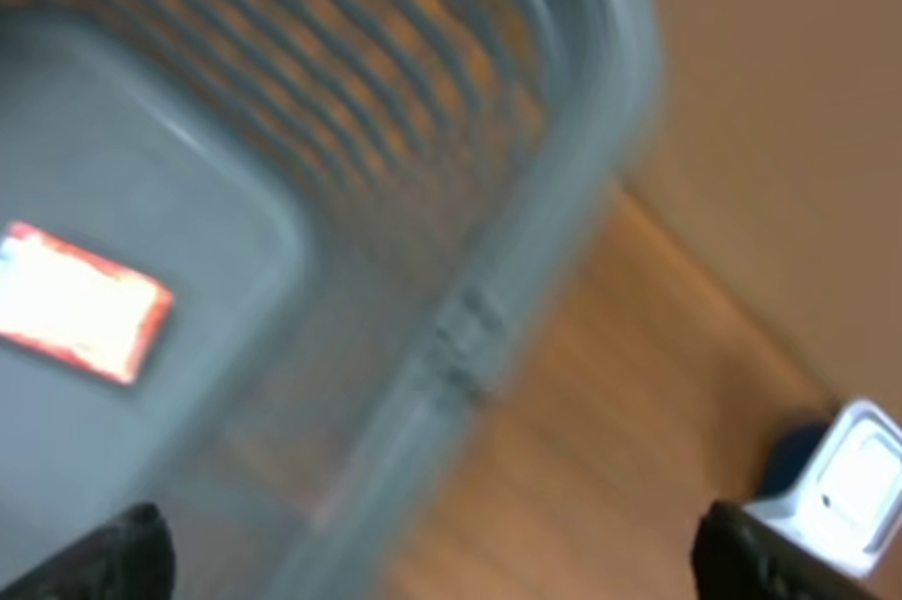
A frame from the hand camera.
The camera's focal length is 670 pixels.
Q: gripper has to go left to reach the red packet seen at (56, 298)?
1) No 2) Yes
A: 2) Yes
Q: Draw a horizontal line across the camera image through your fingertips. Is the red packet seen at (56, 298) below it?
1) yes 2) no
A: 2) no
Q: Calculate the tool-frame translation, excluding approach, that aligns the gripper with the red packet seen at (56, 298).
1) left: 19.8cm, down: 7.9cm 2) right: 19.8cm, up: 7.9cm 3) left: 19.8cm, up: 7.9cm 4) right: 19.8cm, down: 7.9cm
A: 1) left: 19.8cm, down: 7.9cm
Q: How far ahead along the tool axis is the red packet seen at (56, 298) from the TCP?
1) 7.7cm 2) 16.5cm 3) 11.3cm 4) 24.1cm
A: 4) 24.1cm
